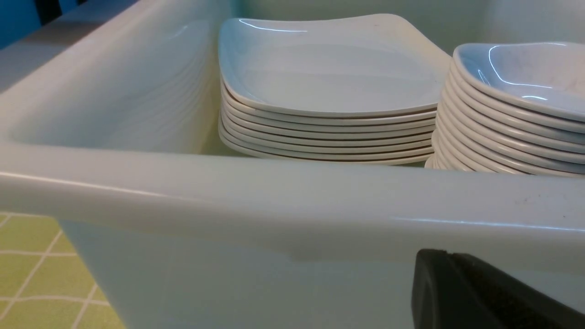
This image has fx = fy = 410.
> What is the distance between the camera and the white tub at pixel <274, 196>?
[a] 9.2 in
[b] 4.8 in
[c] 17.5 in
[b]
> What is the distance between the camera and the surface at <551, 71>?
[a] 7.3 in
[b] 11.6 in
[b]
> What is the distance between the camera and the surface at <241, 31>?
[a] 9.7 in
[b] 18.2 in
[b]
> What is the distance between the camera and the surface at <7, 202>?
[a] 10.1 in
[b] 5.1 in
[b]
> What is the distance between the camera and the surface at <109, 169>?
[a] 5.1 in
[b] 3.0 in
[a]
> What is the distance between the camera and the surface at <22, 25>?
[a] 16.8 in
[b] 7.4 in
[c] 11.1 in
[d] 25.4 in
[d]
